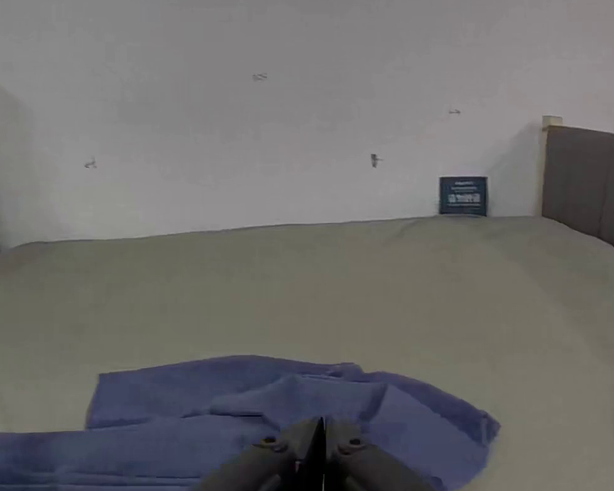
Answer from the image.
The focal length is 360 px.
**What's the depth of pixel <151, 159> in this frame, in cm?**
It's roughly 109.6 cm from the lens.

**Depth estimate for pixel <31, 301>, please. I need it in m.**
Depth: 0.684 m.

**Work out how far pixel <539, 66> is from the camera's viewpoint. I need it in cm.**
It's roughly 96.0 cm from the lens.

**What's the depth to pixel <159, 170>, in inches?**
43.6 in from the camera.

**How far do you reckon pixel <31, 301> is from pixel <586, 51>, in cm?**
189.1 cm

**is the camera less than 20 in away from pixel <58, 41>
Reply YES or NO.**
NO

